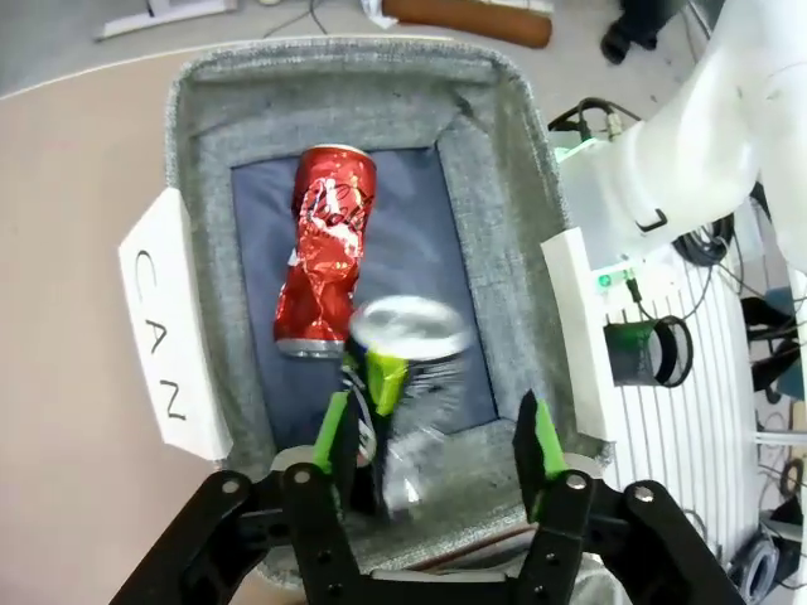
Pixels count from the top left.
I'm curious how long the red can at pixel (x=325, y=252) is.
approx. 12.9 centimetres

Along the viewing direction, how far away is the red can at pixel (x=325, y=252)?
approx. 26.4 centimetres

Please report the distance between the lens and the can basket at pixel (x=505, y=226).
approx. 32.2 centimetres

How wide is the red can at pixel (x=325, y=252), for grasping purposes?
approx. 4.1 centimetres

